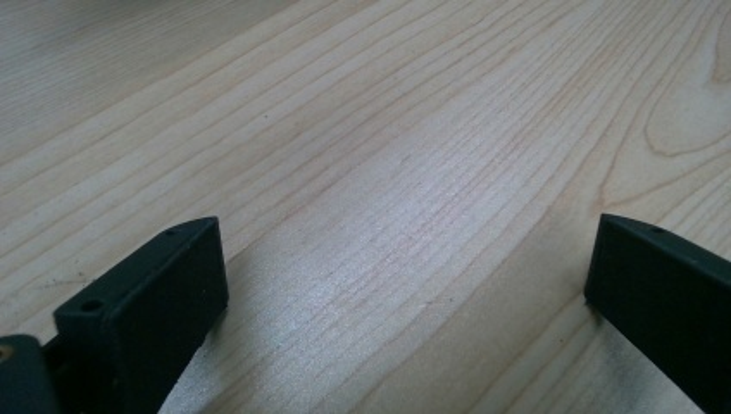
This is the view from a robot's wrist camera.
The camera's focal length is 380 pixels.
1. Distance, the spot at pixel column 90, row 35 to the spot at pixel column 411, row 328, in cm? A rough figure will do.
18 cm.
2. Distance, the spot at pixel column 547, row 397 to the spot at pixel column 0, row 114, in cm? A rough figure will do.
21 cm.
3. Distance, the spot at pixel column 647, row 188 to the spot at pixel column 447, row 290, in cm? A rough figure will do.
8 cm.
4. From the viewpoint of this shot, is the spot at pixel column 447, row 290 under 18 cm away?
Yes.
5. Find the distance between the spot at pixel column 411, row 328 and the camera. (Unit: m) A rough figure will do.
0.10 m.
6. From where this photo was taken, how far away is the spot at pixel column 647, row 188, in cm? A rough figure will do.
12 cm.
